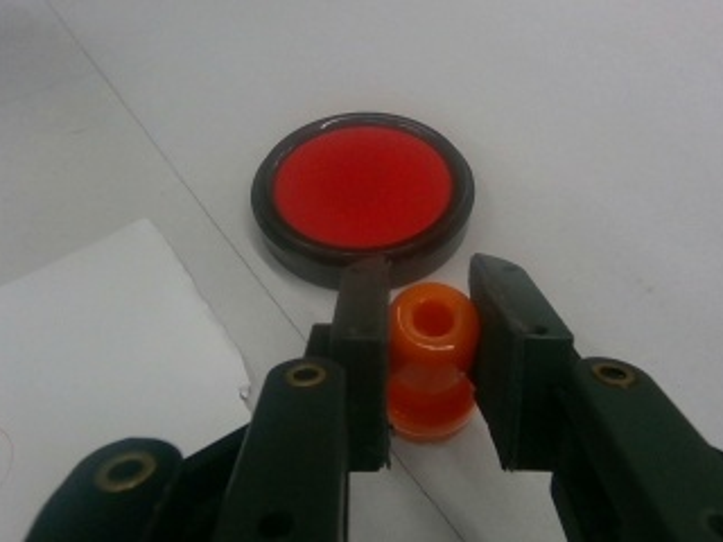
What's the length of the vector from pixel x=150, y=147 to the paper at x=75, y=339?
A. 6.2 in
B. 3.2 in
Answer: B
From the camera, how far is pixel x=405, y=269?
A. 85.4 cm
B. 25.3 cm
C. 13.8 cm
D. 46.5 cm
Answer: C
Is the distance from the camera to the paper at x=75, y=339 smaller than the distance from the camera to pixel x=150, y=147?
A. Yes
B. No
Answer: A
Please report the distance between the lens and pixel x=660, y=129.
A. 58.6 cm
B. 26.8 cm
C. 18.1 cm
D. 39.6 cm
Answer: C
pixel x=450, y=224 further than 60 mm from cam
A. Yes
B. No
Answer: A
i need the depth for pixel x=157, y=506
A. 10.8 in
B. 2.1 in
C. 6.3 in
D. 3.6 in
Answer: B
